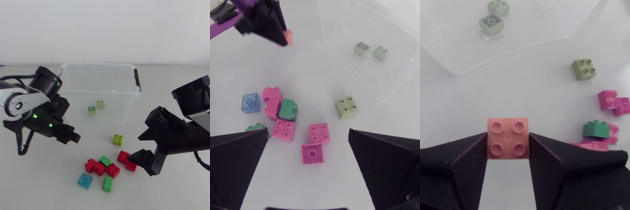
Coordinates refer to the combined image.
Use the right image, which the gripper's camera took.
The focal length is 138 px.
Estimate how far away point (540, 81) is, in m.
0.202
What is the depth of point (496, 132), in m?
0.096
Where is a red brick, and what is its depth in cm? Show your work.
Location: (508, 138)
Endpoints: (508, 117), (508, 159)
Size in the image = 159 - 117 = 42 px
True size ≈ 3.1 cm
Depth = focal length · true size / size in the image = 138 · 3.1 / 42 = 10.2 cm
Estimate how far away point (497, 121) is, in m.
0.099
